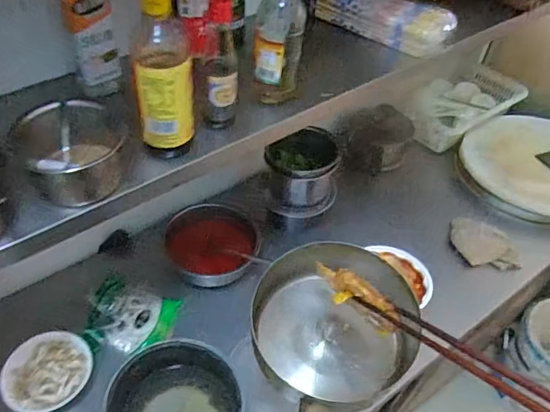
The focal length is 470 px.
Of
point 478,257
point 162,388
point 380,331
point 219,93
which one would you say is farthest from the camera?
point 478,257

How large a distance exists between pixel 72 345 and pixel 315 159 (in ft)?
1.971

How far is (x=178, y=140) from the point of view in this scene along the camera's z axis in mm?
590

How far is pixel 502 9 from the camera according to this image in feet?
3.469

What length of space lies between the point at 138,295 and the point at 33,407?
25.8 centimetres

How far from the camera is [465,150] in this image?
1215 millimetres

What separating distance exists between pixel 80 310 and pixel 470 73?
4.081 ft

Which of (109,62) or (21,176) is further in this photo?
(109,62)

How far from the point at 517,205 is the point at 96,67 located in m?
0.945

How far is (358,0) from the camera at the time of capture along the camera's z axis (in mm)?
863

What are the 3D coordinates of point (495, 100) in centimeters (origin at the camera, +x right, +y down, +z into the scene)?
(60.1, -28.5, 137.7)

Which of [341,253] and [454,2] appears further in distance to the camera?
[454,2]

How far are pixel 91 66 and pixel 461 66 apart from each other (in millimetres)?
1131

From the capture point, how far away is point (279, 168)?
0.977 meters

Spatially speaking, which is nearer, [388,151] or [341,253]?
[341,253]

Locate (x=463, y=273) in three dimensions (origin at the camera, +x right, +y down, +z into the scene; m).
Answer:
(0.395, 0.145, 1.018)

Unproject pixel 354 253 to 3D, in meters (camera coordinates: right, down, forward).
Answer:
(0.087, 0.055, 0.530)

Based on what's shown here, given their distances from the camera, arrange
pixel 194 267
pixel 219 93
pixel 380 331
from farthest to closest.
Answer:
pixel 194 267 > pixel 219 93 > pixel 380 331

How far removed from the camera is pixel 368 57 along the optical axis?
113.0 centimetres

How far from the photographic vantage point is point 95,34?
638mm

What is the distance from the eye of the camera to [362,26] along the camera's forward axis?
85.6 centimetres

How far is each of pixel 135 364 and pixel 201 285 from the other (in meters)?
0.217

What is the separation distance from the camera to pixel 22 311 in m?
0.882
